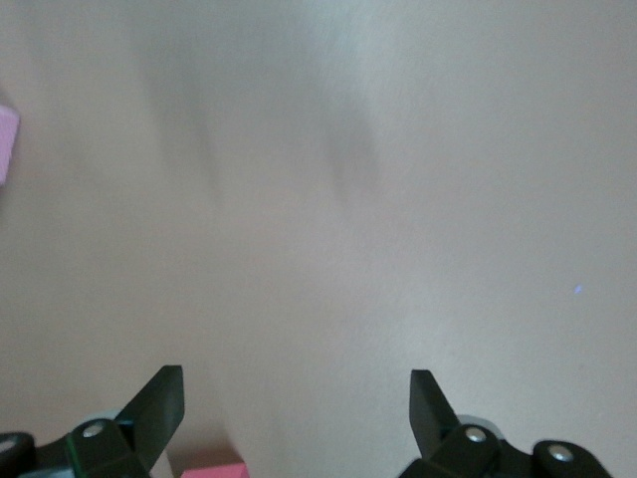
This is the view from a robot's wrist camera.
- Which is nearer to us in this shot, the spot at pixel x=154, y=397 or the spot at pixel x=358, y=182? Answer in a sentence.
- Of the spot at pixel x=154, y=397 and the spot at pixel x=358, y=182, the shallower in depth is the spot at pixel x=154, y=397.
- How far back from the lens is the spot at pixel x=36, y=213? A rough figure will do. Answer in a sentence.
- The camera sees the spot at pixel x=36, y=213 at a depth of 328 millimeters.
- What's the as-the-crow-flies distance from the spot at pixel x=53, y=202 to the spot at pixel x=358, y=182? A rough figure will do. Answer in a sentence.
- The spot at pixel x=358, y=182 lies at a distance from the spot at pixel x=53, y=202 of about 259 millimeters.
- I'd like the distance from the camera to the spot at pixel x=334, y=192. A rough figure will do. Answer in a sentence.
- In camera coordinates, the spot at pixel x=334, y=192 has a depth of 306 millimeters.
- How far is the spot at pixel x=42, y=340 from me, looking through this camera? A rough figure will do. Answer in a sentence.
- In camera coordinates, the spot at pixel x=42, y=340 has a depth of 345 millimeters.
- the depth at the spot at pixel x=53, y=202? A rough figure will do. Answer in a sentence.
- From the lens, the spot at pixel x=53, y=202 is about 325 millimeters away.
- Depth to the spot at pixel x=17, y=434, please. A rough figure will do. Answer in a sentence.
- The distance from the camera to the spot at pixel x=17, y=434 comes out to 101 millimeters.
- What's the length of the vector from the spot at pixel x=154, y=397 to the spot at pixel x=36, y=213? A rough figure will do. Answer in a sentence.
- The straight-line distance between the spot at pixel x=154, y=397 and the spot at pixel x=36, y=213 is 289 millimeters.
